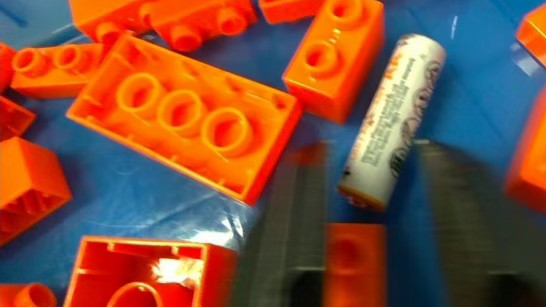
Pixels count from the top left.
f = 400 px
A grasp on the silver battery requires a jaw opening of about 0.014m.
The true length of the silver battery, not its pixel size, is 0.051m.
